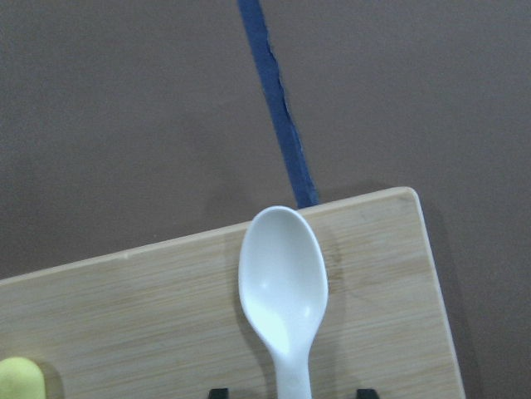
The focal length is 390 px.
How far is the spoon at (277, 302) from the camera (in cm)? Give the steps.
Real span: about 3.2 cm
Endpoints: (241, 302), (327, 302)
Span in pixels = 327 - 241 = 86 px
Distance from the camera = focal length * real span / span in pixels = 390 * 3.2 / 86 = 14.5 cm
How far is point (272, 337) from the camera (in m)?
0.143
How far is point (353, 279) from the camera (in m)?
0.153
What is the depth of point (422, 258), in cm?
15.3
